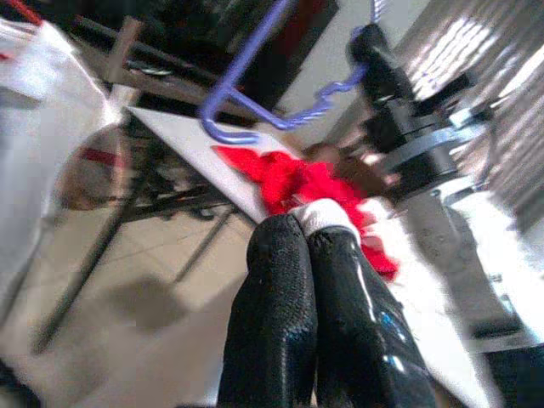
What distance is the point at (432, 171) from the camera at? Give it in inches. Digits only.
10.4
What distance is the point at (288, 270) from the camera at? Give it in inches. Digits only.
2.7
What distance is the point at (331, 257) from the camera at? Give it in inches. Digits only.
2.9
